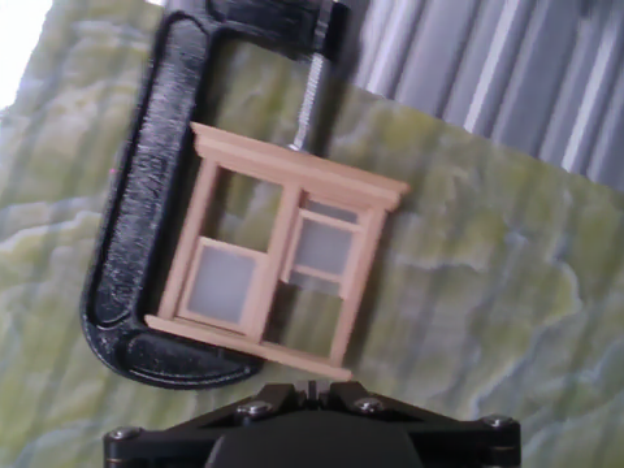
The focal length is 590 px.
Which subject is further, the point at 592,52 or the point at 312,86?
the point at 592,52

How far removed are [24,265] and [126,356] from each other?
10.3cm

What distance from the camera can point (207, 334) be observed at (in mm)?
410

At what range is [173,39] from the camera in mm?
428

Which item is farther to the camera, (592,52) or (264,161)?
(592,52)

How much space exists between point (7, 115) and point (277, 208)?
0.210 meters

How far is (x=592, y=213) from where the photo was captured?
0.445 metres

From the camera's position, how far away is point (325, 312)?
44.0 centimetres

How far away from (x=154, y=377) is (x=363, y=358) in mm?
153

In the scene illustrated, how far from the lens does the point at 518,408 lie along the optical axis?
17.36 inches

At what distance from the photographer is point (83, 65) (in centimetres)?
44.0

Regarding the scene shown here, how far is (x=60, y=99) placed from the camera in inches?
17.29

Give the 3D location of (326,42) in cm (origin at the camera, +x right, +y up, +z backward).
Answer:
(1.1, 13.7, -41.8)

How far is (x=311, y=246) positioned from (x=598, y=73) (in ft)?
0.846

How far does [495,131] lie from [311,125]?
0.143m

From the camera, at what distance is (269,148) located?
1.371 ft

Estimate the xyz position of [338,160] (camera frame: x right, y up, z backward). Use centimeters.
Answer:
(2.0, 5.6, -44.2)

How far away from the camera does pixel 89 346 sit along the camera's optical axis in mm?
438

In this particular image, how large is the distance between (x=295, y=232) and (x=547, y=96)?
0.220 meters

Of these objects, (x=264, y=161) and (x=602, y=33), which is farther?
(x=602, y=33)

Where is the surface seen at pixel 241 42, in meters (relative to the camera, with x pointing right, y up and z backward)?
(-0.053, 0.144, -0.441)
